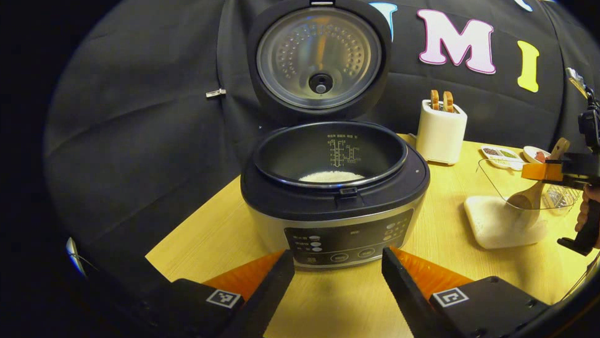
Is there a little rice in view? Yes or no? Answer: yes
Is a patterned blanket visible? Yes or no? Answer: no
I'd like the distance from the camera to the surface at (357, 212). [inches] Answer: 6 in
